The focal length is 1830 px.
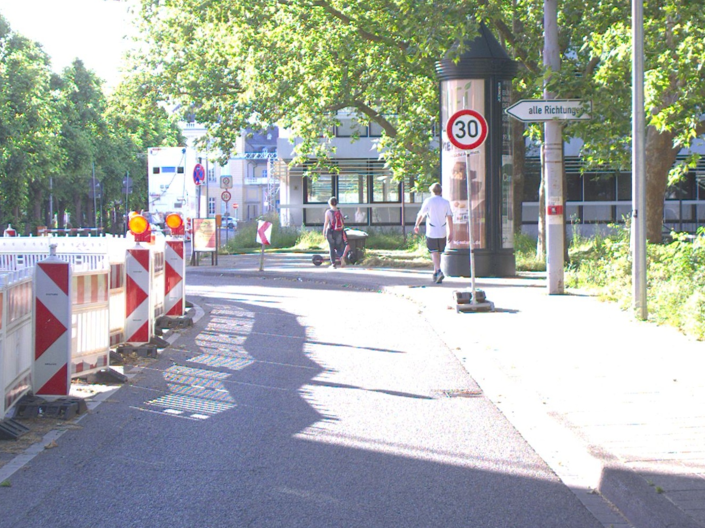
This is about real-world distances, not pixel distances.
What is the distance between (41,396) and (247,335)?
8.73 m

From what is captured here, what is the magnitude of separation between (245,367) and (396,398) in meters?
3.12

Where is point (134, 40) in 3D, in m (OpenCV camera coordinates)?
(-7.02, -7.15, 58.84)

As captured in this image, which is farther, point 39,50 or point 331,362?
point 39,50

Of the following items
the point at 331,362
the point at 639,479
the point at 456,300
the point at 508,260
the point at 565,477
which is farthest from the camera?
the point at 508,260

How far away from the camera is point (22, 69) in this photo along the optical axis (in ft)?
233

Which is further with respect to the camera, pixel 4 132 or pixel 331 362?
pixel 4 132

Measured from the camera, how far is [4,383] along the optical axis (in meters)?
12.5

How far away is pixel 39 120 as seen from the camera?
71.1 m

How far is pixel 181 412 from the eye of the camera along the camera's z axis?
14526mm

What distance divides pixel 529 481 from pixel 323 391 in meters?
5.74

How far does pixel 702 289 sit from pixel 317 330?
5105 mm

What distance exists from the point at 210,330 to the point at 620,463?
44.5 ft

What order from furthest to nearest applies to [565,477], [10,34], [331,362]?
[10,34], [331,362], [565,477]

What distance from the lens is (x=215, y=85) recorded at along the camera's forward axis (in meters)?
55.9

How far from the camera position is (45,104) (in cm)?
7579

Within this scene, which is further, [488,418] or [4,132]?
[4,132]

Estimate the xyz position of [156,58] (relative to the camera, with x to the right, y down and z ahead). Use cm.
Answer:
(-623, -649, 5807)

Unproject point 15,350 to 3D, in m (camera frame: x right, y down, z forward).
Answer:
(-2.33, 0.59, 12.62)

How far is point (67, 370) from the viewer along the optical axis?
45.8 ft

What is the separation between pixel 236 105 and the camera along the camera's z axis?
187ft

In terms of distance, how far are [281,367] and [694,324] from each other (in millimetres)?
5506

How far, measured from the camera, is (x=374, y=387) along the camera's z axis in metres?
16.9
